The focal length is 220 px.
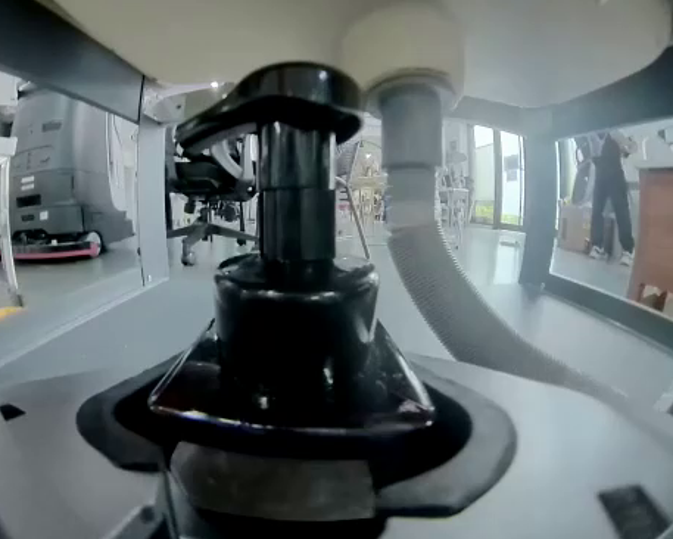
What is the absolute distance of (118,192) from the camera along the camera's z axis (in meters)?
0.898

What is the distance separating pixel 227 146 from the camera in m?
0.793

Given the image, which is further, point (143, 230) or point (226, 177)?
point (226, 177)

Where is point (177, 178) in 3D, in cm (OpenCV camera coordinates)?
(-65.6, -37.7, 72.6)

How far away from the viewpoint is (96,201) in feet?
2.304

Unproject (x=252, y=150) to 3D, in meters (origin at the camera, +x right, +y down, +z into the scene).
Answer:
(-0.384, -0.567, 0.912)

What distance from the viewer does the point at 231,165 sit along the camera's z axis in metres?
0.794

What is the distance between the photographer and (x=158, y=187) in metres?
0.260

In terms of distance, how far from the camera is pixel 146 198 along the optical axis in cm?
23.9

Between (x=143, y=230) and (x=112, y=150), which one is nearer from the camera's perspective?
(x=143, y=230)

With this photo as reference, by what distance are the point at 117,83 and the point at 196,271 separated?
2.268ft

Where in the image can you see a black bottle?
(295, 298)

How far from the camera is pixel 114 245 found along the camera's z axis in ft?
2.890

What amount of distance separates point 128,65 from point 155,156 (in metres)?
0.142

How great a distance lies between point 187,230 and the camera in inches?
37.44

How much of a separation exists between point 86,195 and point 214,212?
702 mm

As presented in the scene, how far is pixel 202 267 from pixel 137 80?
0.730m
